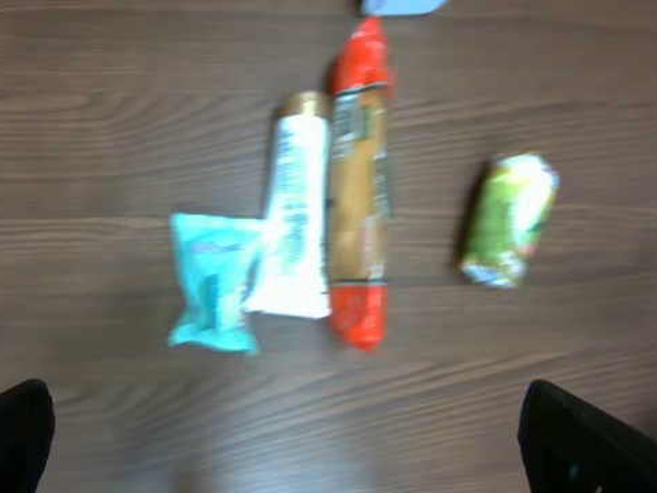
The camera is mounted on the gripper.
- the teal packet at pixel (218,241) z-depth: 423 mm.
- the teal packet side relative to gripper (left/right): Left.
